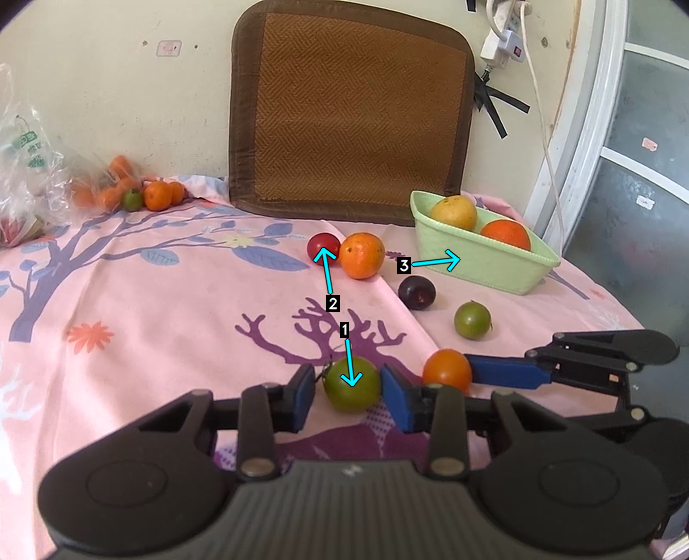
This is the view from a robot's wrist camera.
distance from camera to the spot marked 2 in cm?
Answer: approximately 27.0cm
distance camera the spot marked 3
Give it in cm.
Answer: approximately 30.7cm
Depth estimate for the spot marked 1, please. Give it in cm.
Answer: approximately 14.3cm
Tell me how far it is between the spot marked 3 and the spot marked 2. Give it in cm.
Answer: approximately 13.4cm
